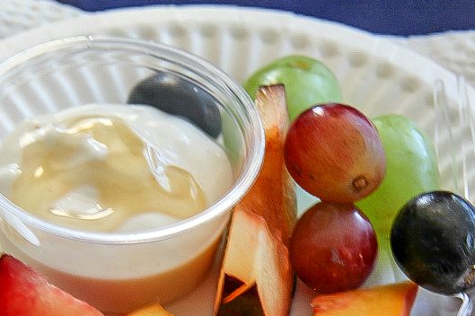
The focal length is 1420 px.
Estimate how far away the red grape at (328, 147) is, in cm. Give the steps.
Endpoints: (335, 103), (334, 204)
True span ≈ 2.3 cm
Span in the image = √((335 − 334)² + (204 − 103)²) = 101 px
Depth = focal length × true span / span in the image = 1420 × 2.3 / 101 = 32.3 cm
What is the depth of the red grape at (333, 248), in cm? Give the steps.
Endpoints: (329, 203), (329, 294)
True span ≈ 2.1 cm
Span in the image = 294 − 203 = 91 px
Depth = focal length × true span / span in the image = 1420 × 2.1 / 91 = 32.8 cm
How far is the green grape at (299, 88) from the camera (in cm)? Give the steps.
Endpoints: (253, 99), (328, 67)
True span ≈ 2.0 cm
Span in the image = √((328 − 253)² + (99 − 67)²) = 82 px
Depth = focal length × true span / span in the image = 1420 × 2.0 / 82 = 34.6 cm
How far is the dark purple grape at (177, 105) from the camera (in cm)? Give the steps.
Endpoints: (132, 89), (221, 128)
True span ≈ 2.4 cm
Span in the image = √((221 − 132)² + (128 − 89)²) = 97 px
Depth = focal length × true span / span in the image = 1420 × 2.4 / 97 = 35.1 cm
